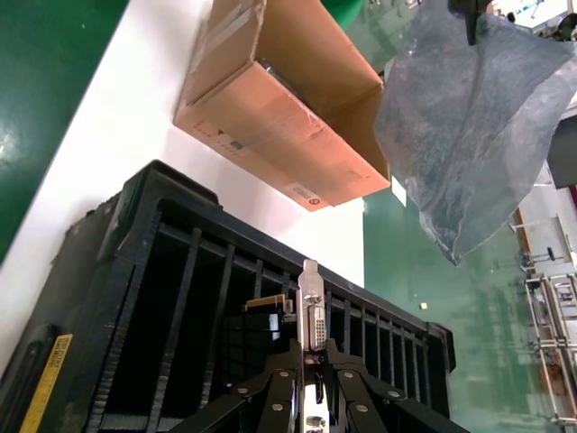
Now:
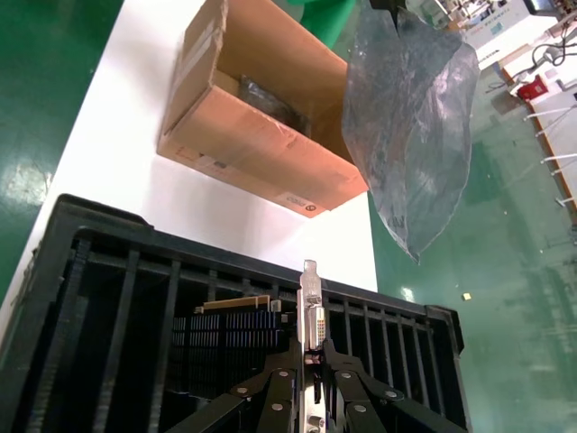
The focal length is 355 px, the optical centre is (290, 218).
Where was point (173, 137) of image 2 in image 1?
[196, 109]
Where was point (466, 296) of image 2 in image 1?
[423, 305]
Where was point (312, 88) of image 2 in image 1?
[328, 83]
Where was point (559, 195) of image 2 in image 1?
[512, 221]
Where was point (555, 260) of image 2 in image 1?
[502, 280]
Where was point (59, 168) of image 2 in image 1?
[72, 122]
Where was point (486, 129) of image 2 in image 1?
hidden
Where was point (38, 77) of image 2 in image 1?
[21, 20]
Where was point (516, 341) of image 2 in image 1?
[459, 352]
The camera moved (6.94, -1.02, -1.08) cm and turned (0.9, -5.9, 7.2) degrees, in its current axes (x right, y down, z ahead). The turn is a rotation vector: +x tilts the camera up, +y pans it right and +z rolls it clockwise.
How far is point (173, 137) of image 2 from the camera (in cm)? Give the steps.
In image 1: (196, 109)
Lens distortion: small
With the camera's turn undone = (196, 109) rotated by (-0.9, 5.9, -7.2) degrees = (222, 128)
Disparity in x = 222 - 173 = 49 px
Pixels from centre = 222 - 290 = -68 px
Depth = (focal length * move right - pixels from centre * move ahead) / disparity = (355 * 6.94 - (-68) * (-1.08)) / 49 = (2463.7 - 73.44) / 49 = 2390.26 / 49 = 48.8 cm
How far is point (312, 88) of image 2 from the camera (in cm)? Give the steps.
In image 1: (328, 83)
Lens distortion: small
With the camera's turn undone = (328, 83) rotated by (-0.9, 5.9, -7.2) degrees = (348, 81)
Disparity in x = 348 - 312 = 36 px
Pixels from centre = 348 - 290 = 58 px
Depth = (focal length * move right - pixels from centre * move ahead) / disparity = (355 * 6.94 - 58 * (-1.08)) / 36 = (2463.7 - (-62.64)) / 36 = 2526.34 / 36 = 70.2 cm
